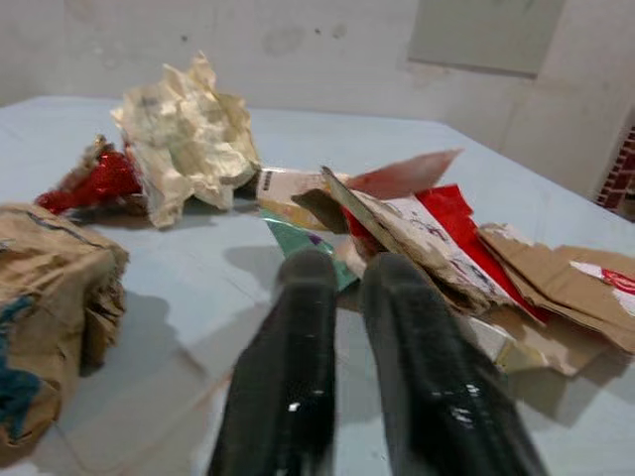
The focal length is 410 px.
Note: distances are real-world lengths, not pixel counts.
Pixel (x=555, y=369) and pixel (x=436, y=198) sit about 0.129 metres from each other.
The camera is separated from pixel (x=436, y=198) by 0.285 metres.
Pixel (x=357, y=75) sits deeper in the scene than pixel (x=110, y=306), by 0.640 metres.
Measured from the camera, the brown bag at (x=50, y=317) is 0.138 metres away.
Pixel (x=558, y=325) is at a depth of 0.231 metres.
Of the two, pixel (x=555, y=369) and pixel (x=200, y=116), the one nearest the camera is pixel (x=555, y=369).
